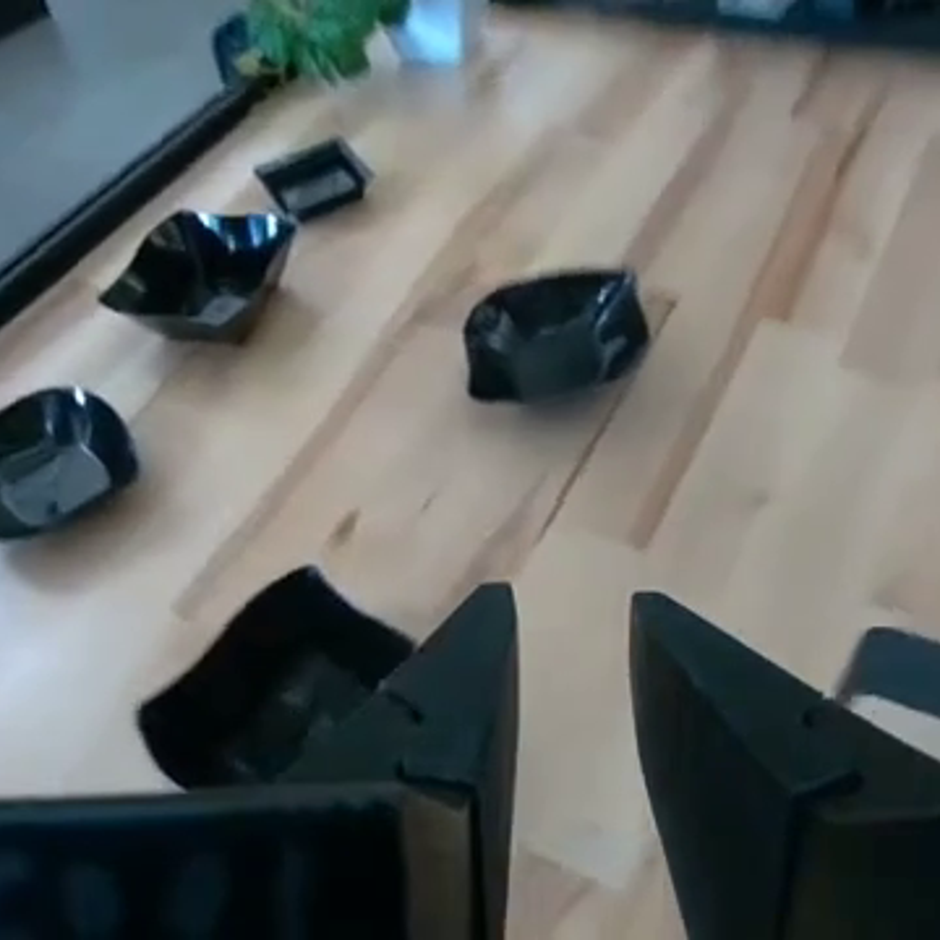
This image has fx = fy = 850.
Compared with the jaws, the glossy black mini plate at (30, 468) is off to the left.
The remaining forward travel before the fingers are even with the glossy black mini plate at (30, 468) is 28 centimetres.
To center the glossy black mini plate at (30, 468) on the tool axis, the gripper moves 24 centimetres to the left and 8 centimetres down.
